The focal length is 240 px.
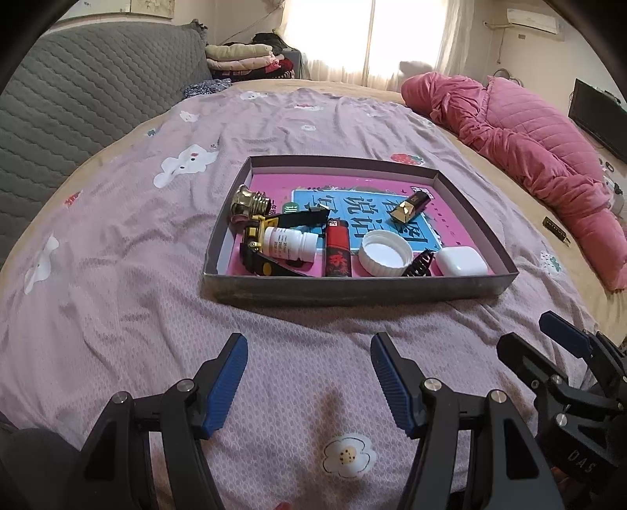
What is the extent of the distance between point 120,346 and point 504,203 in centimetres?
61.2

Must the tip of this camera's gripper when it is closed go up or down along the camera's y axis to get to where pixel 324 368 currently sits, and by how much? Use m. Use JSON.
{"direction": "down", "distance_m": 0.032}

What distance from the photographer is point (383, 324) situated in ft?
0.63

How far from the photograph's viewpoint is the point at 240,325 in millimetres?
173

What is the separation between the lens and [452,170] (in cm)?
42.1

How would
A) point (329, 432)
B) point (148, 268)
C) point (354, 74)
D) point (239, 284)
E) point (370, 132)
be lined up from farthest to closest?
1. point (354, 74)
2. point (370, 132)
3. point (148, 268)
4. point (239, 284)
5. point (329, 432)

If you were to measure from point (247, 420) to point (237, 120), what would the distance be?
0.63 m

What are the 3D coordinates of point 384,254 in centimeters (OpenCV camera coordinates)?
(6.7, -1.8, 21.3)

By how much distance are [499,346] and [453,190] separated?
10.64 inches

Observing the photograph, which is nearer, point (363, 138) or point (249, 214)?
point (249, 214)

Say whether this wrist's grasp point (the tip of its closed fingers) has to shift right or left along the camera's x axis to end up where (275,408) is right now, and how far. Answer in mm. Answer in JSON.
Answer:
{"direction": "left", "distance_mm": 23}

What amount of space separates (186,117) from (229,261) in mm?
616

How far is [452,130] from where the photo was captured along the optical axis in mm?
701

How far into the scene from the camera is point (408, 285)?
176 mm

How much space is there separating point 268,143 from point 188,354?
1.346 feet

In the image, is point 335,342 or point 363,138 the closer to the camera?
point 335,342

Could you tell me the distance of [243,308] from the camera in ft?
0.61

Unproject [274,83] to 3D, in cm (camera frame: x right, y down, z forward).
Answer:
(-21.7, -114.2, 109.3)

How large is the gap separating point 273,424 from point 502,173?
0.84m

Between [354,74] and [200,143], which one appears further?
[354,74]

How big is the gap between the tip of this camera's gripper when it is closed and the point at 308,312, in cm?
6.1

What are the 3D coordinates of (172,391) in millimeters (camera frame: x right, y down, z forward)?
(-49, 41, 68)

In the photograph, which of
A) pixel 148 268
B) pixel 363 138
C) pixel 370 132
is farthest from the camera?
pixel 370 132

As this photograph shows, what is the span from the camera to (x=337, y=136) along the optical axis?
1.474 feet

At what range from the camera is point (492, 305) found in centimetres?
20.4

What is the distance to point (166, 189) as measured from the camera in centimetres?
29.0

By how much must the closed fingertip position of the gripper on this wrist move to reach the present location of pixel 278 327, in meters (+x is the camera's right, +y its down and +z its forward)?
(-0.024, 0.005, 0.046)
